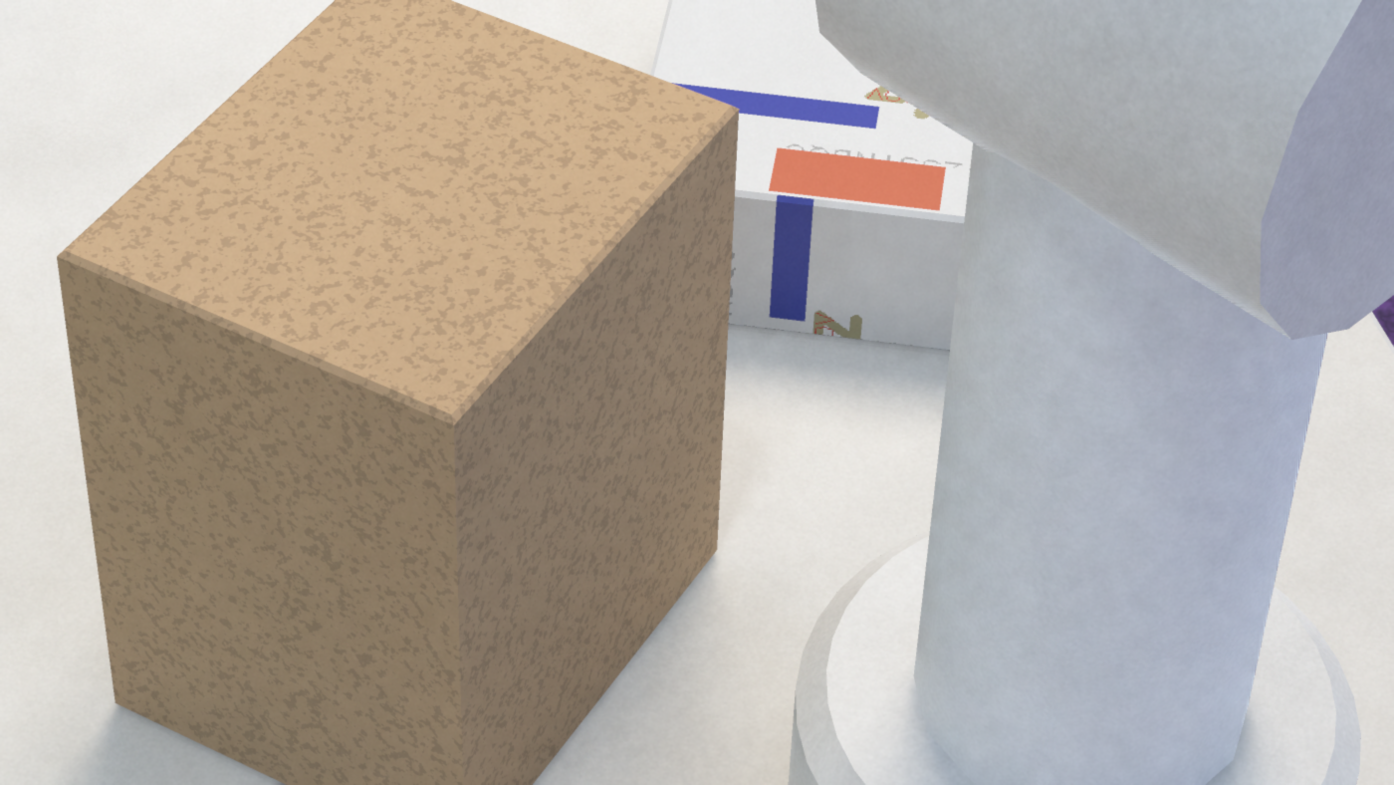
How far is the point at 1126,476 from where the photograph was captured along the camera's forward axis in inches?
15.82

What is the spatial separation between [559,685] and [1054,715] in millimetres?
84

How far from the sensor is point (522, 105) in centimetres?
46.3

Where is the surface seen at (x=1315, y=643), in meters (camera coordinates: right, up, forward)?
(0.085, -0.035, 0.469)

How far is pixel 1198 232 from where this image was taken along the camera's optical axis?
0.357 meters

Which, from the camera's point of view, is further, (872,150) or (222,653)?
(872,150)

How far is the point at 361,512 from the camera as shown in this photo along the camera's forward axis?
1.442 feet

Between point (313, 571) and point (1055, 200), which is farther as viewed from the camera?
point (313, 571)

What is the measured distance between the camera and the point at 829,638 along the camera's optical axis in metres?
0.467

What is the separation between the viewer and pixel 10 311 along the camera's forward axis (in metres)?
0.561

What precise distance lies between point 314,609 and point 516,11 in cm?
19.4

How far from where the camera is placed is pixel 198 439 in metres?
0.448

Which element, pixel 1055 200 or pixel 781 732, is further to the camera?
pixel 781 732

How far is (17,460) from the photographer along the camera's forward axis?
1.759ft

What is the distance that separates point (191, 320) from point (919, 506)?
0.475 ft

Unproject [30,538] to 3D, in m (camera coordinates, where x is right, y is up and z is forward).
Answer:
(-0.103, -0.022, 0.524)

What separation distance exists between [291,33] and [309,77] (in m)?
0.154

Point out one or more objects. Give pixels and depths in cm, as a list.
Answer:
- box (405, 396): 42.1 cm
